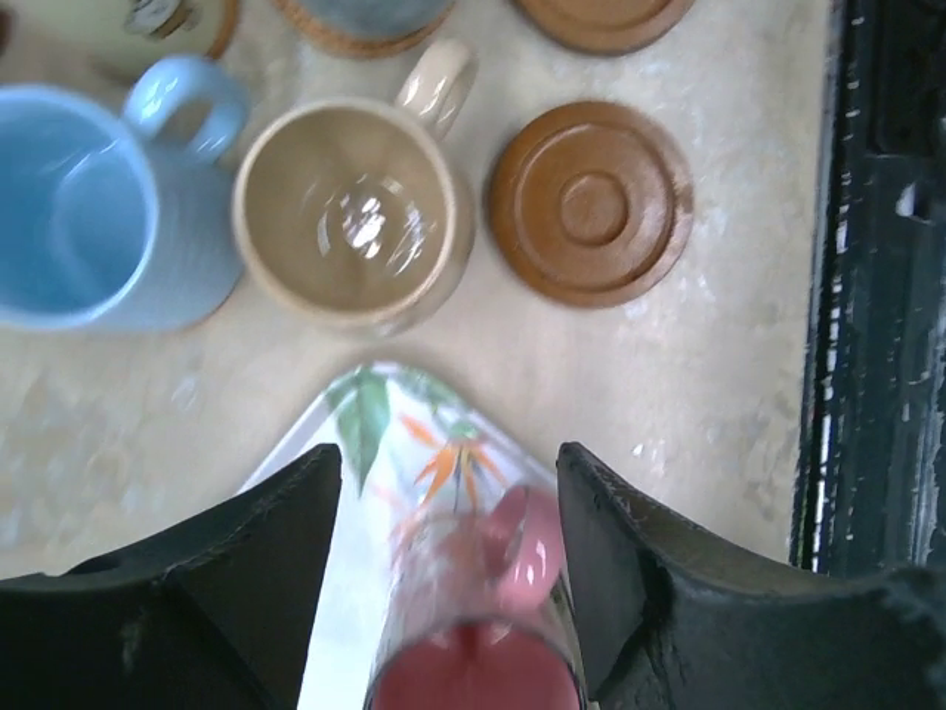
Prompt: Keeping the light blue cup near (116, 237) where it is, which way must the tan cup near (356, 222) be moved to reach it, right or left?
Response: left

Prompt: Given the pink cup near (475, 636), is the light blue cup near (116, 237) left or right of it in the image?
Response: left

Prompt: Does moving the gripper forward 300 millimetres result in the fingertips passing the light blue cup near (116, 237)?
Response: yes

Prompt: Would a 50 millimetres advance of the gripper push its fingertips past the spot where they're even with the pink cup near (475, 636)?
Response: yes

